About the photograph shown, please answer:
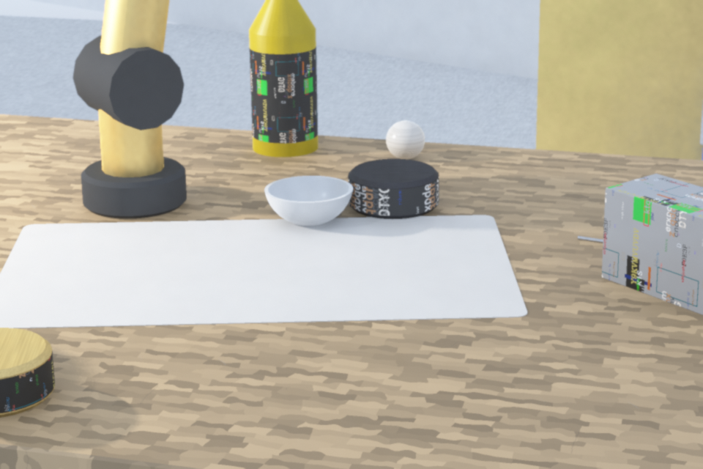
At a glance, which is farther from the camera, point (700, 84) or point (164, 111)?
point (700, 84)

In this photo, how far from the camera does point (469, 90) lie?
5153mm

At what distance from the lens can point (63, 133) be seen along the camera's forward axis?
1.760 meters

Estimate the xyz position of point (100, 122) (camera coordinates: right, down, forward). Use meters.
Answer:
(-0.233, -0.104, 1.484)

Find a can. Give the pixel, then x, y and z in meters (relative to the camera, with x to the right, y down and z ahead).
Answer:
(394, 188), at (0.039, -0.042, 1.453)

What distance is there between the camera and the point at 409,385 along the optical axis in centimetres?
112.7

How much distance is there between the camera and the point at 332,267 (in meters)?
1.351

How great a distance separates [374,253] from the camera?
4.529 feet

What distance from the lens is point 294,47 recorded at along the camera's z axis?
1.626 m

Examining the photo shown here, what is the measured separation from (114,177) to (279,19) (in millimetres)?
262

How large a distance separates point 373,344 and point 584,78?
1732mm

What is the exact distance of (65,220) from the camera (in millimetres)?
1476

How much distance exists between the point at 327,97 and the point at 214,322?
12.726 ft

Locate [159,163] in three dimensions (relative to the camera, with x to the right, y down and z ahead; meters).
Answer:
(-0.180, -0.067, 1.497)

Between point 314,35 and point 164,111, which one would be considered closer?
point 164,111

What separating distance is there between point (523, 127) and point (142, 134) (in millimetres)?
3334

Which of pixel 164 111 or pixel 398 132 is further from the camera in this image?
pixel 398 132

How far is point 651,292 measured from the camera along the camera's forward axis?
4.200ft
